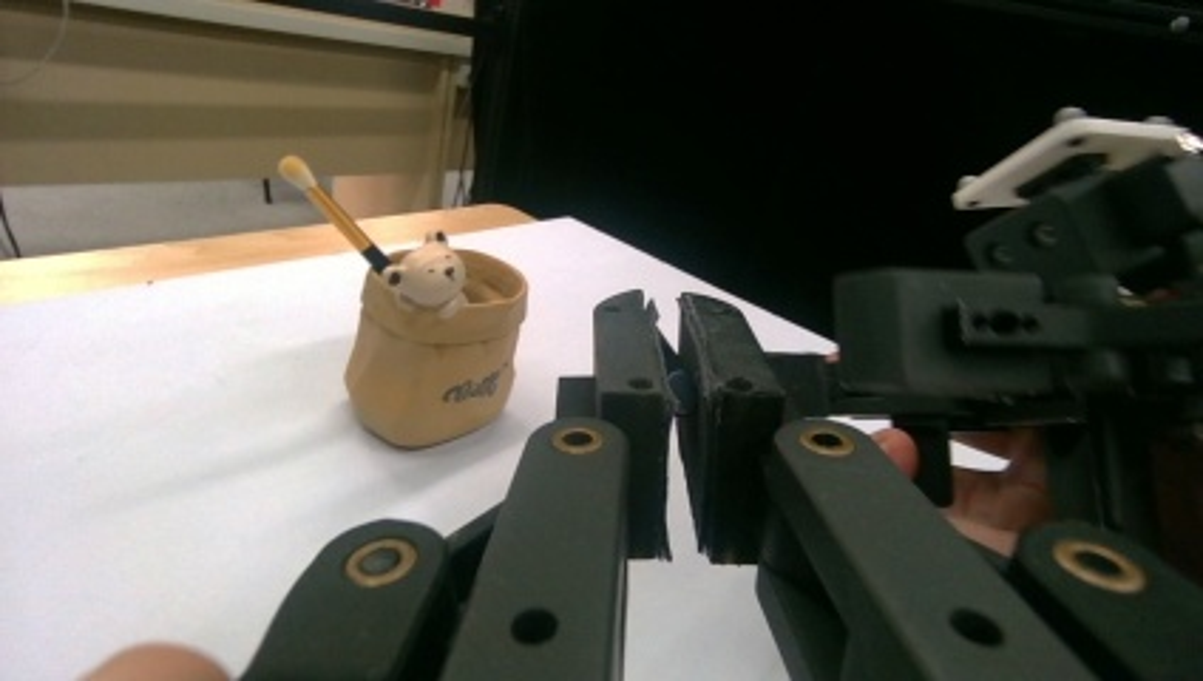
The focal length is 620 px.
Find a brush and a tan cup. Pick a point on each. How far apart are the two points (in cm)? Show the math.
Brush: pixel (293, 168), depth ≈ 25.1 cm
Tan cup: pixel (427, 378), depth ≈ 28.1 cm
Offset in the image plane ≈ 9.9 cm
Depth offset = 28.1 − 25.1 = 3.0 cm
Straight-line distance = √(offset in the image plane² + depth offset²) = √(9.9² + 3.0²) = 10.3 cm
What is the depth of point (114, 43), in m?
1.228
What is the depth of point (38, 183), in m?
1.231
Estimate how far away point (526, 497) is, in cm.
6.5
